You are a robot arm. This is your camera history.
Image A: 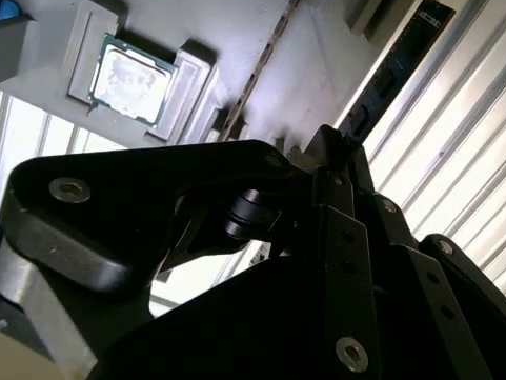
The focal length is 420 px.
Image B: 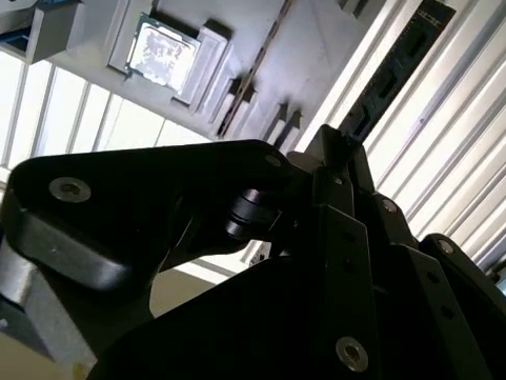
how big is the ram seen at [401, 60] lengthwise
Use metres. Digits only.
0.052

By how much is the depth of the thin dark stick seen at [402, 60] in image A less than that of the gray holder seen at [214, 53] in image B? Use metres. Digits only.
0.122

